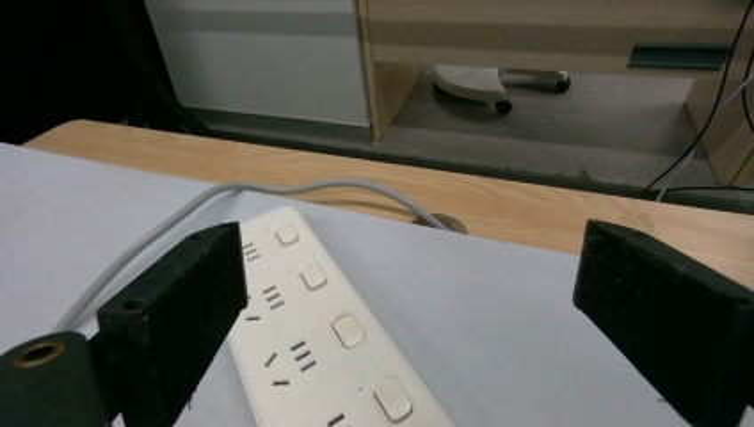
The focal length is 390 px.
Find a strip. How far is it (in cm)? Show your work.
Pixel: (329, 338)
Edges: (248, 396), (369, 308)
Span in pixels = sqrt((369 - 248)^2 + (396 - 308)^2) = 150 px
Actual span ≈ 7.0 cm
Depth = focal length * actual span / span in pixels = 390 * 7.0 / 150 = 18.2 cm
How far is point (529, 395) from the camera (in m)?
0.193
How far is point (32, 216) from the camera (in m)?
0.344
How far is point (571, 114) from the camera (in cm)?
163.6
